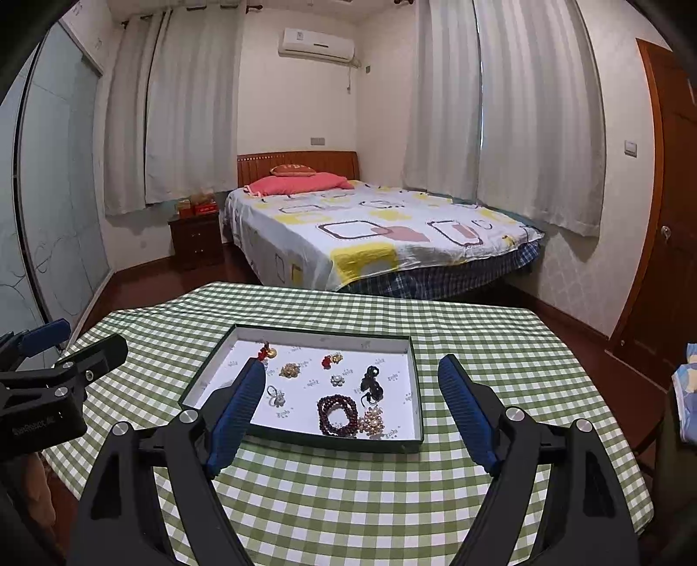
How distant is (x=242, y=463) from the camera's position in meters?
0.26

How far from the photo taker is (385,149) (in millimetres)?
2455

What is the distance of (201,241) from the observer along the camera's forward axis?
201.3 centimetres

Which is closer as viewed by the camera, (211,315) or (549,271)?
(211,315)

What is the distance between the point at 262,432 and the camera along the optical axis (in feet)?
0.94

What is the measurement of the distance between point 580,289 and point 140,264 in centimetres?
360.5

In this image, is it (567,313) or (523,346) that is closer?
(523,346)

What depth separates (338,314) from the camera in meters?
0.60

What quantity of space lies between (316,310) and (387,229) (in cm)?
48.9

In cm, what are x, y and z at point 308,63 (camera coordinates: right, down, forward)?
(-48.0, -249.6, 210.1)

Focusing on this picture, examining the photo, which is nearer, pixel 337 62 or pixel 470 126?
pixel 470 126

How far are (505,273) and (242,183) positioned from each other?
2333 millimetres

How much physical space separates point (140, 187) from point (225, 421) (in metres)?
2.60

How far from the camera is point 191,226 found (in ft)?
6.29

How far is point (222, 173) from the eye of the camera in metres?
2.09

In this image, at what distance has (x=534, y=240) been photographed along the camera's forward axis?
130.6 centimetres

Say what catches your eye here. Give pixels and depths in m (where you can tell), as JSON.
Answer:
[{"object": "dark red bead strand", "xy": [338, 414]}, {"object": "bed", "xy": [370, 235], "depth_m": 0.882}]

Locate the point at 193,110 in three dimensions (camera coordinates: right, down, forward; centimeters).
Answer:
(-142.5, -162.7, 167.1)
